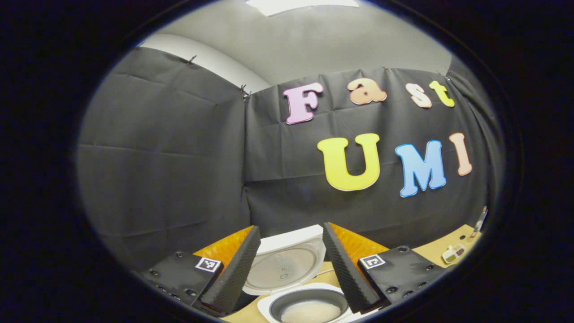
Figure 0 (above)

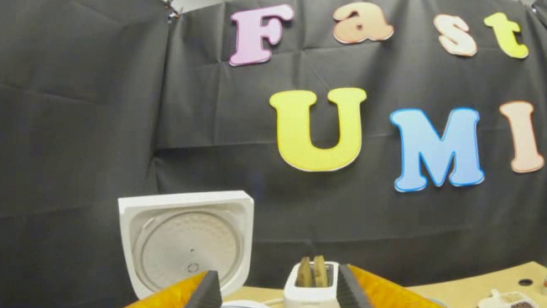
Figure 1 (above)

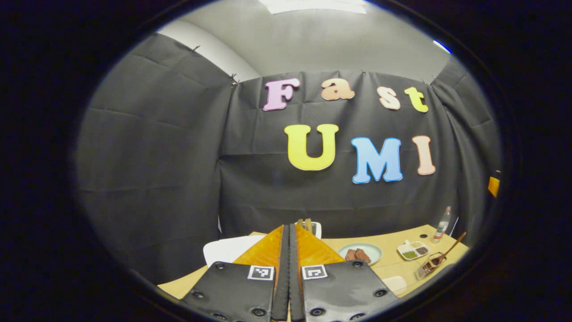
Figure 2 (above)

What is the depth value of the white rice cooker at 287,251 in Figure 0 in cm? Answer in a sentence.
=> I'd estimate 25.0 centimeters.
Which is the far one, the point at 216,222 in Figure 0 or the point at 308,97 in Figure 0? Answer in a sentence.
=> The more distant is the point at 308,97 in Figure 0.
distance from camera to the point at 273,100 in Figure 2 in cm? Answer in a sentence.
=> It's 103.5 centimeters away.
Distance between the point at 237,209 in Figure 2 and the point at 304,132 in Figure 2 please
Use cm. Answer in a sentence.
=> They're about 78.6 centimeters apart.
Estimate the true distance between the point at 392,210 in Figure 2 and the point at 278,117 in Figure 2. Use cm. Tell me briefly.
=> About 105.8 centimeters.
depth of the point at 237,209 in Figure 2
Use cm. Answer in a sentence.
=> It's about 96.1 centimeters away.
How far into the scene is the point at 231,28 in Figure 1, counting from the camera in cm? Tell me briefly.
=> 111.9 centimeters or so.
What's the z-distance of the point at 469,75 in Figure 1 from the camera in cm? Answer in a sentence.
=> It's roughly 79.0 centimeters from the lens.
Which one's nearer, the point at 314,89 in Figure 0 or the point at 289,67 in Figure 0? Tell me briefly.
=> the point at 314,89 in Figure 0
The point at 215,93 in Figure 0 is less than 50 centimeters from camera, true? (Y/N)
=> N
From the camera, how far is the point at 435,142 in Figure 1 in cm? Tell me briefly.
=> Roughly 81.2 centimeters.
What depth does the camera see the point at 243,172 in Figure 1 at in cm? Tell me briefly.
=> About 99.6 centimeters from the camera.
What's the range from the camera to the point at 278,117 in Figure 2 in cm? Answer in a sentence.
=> I'd estimate 99.2 centimeters.
